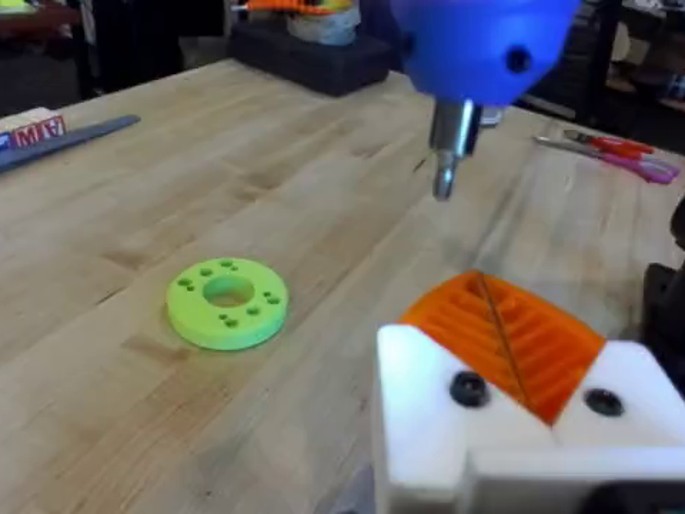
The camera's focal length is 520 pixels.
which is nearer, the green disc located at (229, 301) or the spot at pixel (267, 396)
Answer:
the spot at pixel (267, 396)
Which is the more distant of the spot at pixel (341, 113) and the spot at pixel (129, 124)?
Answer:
the spot at pixel (341, 113)
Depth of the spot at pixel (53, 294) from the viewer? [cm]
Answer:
39.5 cm
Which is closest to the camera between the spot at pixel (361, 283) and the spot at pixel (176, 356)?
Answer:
the spot at pixel (176, 356)
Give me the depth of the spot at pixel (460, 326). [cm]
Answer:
13.7 cm
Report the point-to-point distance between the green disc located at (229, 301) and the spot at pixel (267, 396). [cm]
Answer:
9.2 cm
